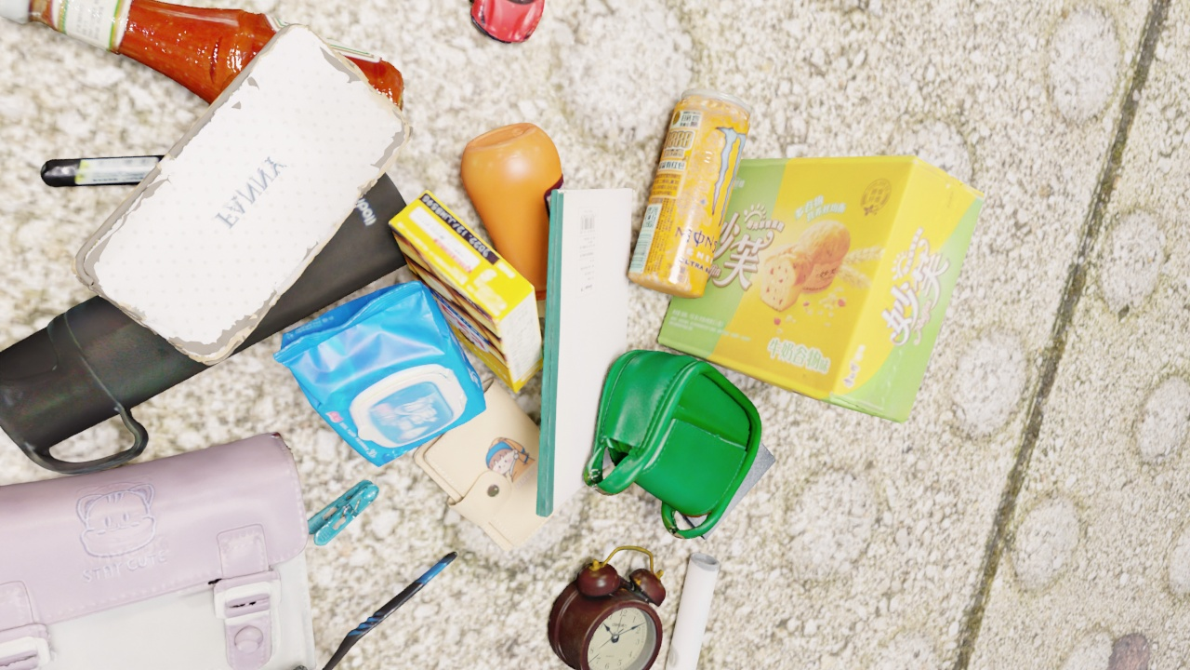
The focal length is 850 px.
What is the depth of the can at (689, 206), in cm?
63.2
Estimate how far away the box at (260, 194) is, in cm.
44.5
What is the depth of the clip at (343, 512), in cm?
58.2
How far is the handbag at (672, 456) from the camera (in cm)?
62.9
